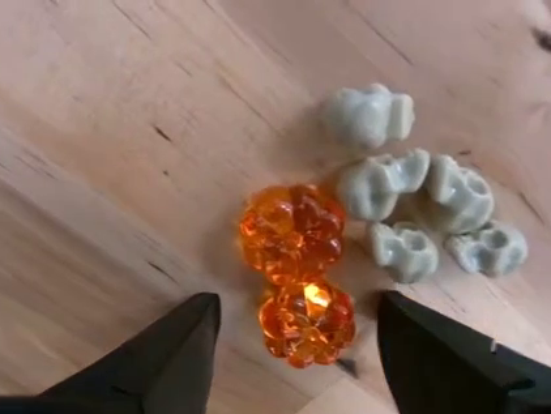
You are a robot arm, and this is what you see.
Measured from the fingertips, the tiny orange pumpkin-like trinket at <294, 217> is 3.1 centimeters away.
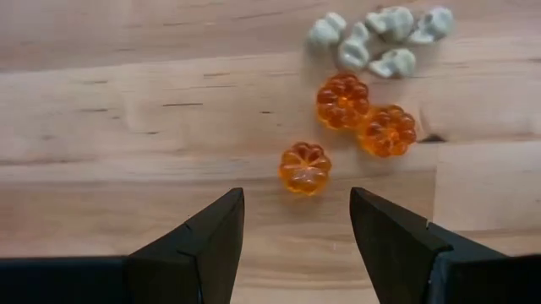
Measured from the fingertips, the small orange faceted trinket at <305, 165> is 1.8 centimeters away.
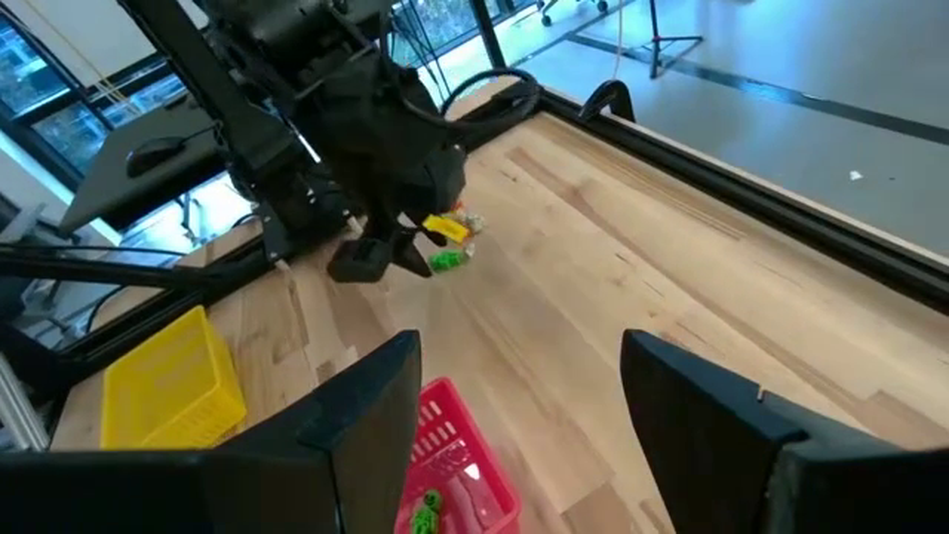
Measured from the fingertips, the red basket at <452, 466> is 26.7 centimeters away.
